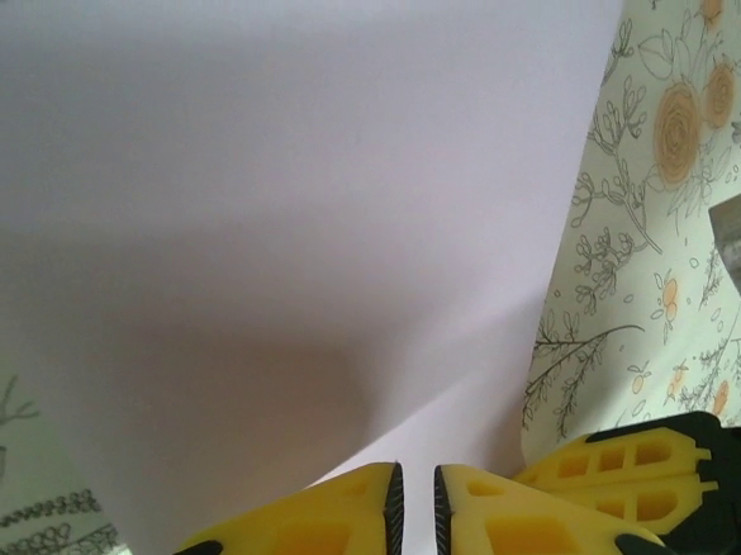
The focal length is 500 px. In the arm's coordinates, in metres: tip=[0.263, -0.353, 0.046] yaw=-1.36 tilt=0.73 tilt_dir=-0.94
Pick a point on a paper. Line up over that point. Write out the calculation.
Paper: at (317, 191)
Where the gripper would land: (339, 435)
Offset right in the picture ≈ -0.004 m
Offset up in the picture ≈ 0.055 m
Picture right, in the arm's axes = (cos(yaw), sin(yaw)) = (cos(-1.36), sin(-1.36)) = (0.209, -0.978)
Picture up, in the arm's axes = (-sin(yaw), cos(yaw)) = (0.978, 0.209)
Move = offset right · picture right + offset up · picture up = -0.004 · (0.209, -0.978) + 0.055 · (0.978, 0.209) = (0.053, 0.015) m
Target = tip + move = (0.263, -0.353) + (0.053, 0.015) = (0.316, -0.338) m
Length of the move = √(0.053² + 0.015²) = 0.055 m
Lined up to begin with (within 0.02 m)? 0.055 ≥ 0.02, so no
